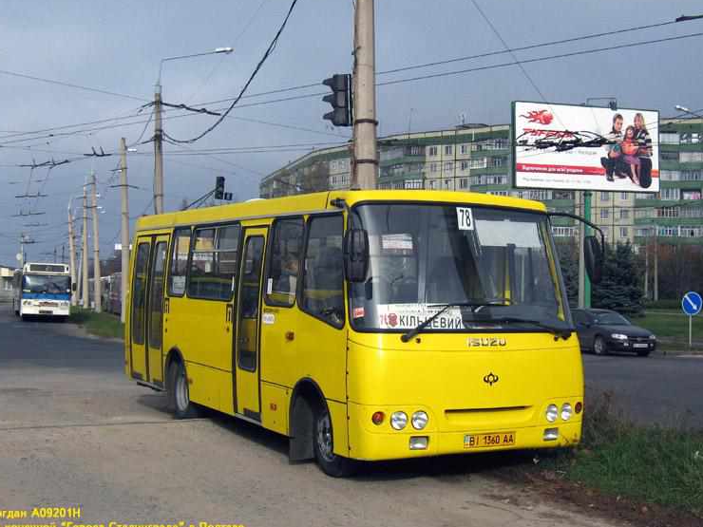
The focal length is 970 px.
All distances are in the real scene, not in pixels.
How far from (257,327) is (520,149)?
31.3 meters

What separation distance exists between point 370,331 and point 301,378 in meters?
1.30

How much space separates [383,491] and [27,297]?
154ft

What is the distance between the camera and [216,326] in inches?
460

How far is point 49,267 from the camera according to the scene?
173 feet

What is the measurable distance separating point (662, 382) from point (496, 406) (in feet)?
41.1

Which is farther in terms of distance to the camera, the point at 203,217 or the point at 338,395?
the point at 203,217

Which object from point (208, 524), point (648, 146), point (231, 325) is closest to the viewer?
point (208, 524)

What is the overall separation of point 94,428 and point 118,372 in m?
9.82

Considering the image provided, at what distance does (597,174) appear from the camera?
41160mm

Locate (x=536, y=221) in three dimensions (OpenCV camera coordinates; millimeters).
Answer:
(1833, -415, 9595)

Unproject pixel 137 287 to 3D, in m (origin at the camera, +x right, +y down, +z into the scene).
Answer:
(-3.34, 0.37, 15.11)

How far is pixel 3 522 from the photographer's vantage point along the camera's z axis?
7.25 metres

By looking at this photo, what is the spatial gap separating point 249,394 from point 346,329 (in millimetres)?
2565

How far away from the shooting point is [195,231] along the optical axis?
511 inches

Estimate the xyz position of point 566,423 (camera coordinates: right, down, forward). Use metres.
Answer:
(2.05, 1.52, 9.18)

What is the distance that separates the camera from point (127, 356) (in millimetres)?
15494

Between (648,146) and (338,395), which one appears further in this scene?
(648,146)

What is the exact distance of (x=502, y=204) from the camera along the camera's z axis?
9.41 metres

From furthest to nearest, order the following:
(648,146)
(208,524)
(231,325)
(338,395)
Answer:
(648,146) > (231,325) > (338,395) > (208,524)

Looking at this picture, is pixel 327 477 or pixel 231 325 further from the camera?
pixel 231 325

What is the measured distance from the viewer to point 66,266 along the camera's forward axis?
173ft

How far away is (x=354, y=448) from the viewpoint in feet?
27.6
